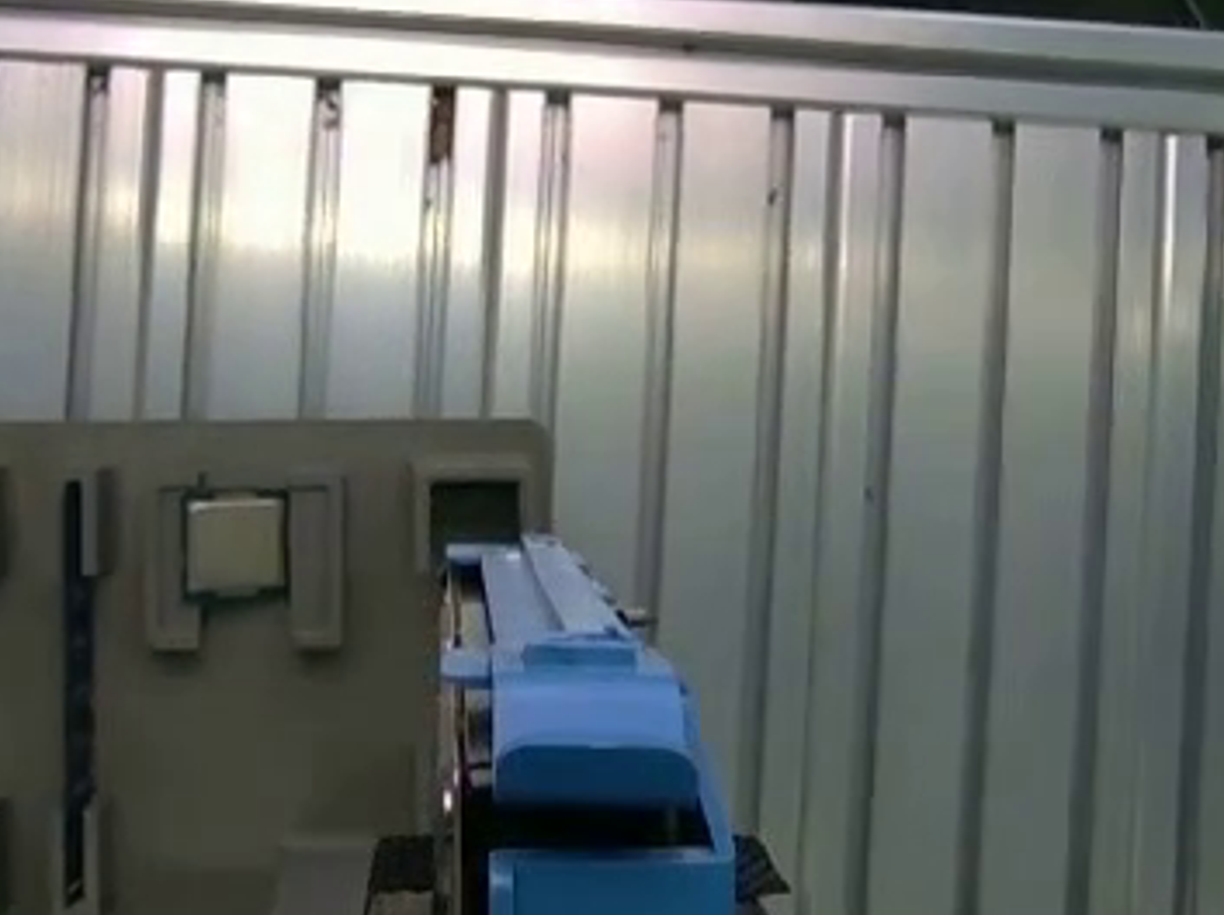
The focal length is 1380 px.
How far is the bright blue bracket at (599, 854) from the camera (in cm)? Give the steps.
Actual size ≈ 2.0 cm
Endpoints: (491, 865), (729, 843)
Size in pixels = √((729 − 491)² + (865 − 843)²) = 239 px
Depth = focal length × actual size / size in pixels = 1380 × 2.0 / 239 = 11.5 cm
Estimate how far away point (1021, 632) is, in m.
0.49
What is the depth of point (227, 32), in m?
0.48
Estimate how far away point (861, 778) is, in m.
0.48
